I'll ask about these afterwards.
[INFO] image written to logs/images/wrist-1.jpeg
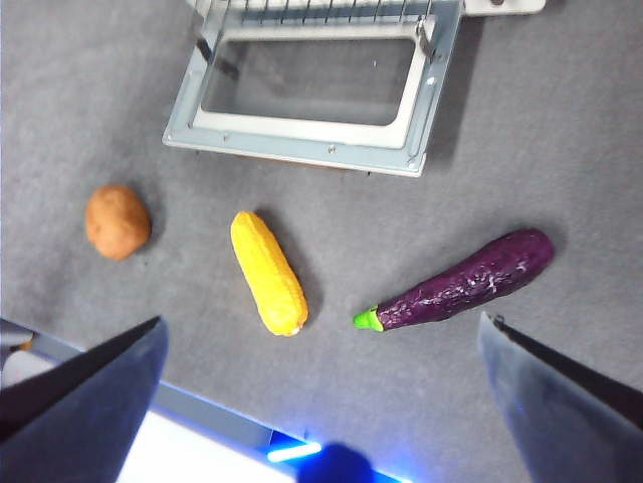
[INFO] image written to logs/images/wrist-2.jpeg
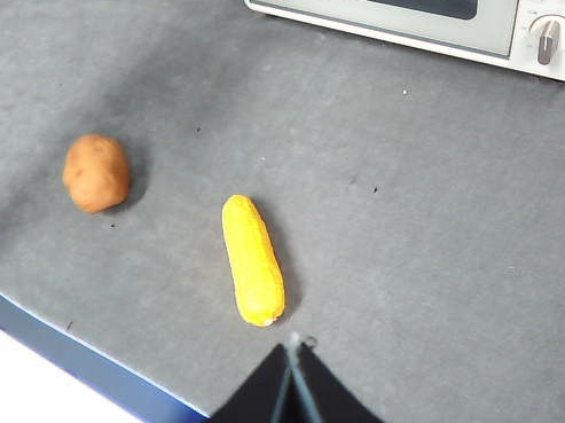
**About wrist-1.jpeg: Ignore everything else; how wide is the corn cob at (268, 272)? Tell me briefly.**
Roughly 4.2 cm.

